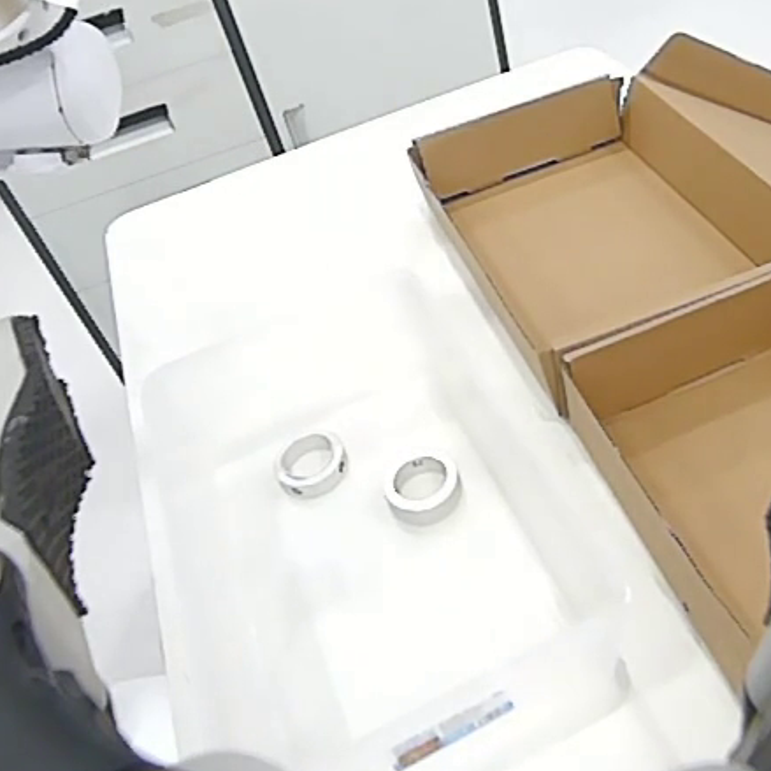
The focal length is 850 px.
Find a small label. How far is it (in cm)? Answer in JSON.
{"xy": [496, 708], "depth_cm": 44.4}
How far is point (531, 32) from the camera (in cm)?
281.2
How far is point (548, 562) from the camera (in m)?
0.504
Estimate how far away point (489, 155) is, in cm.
80.4
